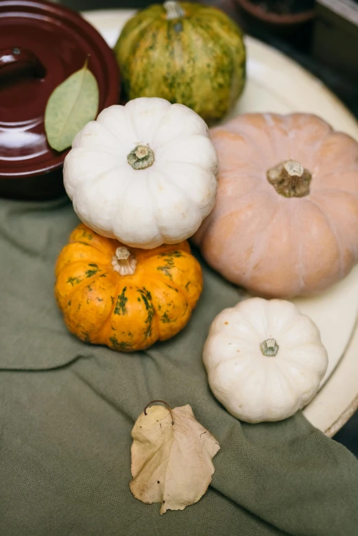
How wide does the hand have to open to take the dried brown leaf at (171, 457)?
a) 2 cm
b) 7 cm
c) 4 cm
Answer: b
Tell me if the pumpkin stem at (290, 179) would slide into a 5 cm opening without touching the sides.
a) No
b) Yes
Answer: b
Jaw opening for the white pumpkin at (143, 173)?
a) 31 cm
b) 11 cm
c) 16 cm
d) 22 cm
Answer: b
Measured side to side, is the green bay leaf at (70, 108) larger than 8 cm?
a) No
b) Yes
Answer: a
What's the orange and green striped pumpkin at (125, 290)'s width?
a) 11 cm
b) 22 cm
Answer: a
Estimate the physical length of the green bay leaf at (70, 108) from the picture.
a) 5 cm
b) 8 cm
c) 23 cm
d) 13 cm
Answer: b
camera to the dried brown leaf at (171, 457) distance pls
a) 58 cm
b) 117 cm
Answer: a
